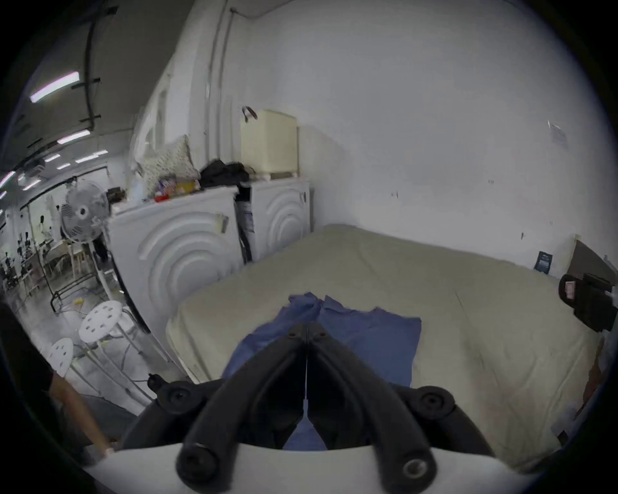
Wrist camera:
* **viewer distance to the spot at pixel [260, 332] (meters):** 0.414
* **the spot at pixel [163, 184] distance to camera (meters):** 0.562
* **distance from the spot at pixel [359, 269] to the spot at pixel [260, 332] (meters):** 0.458
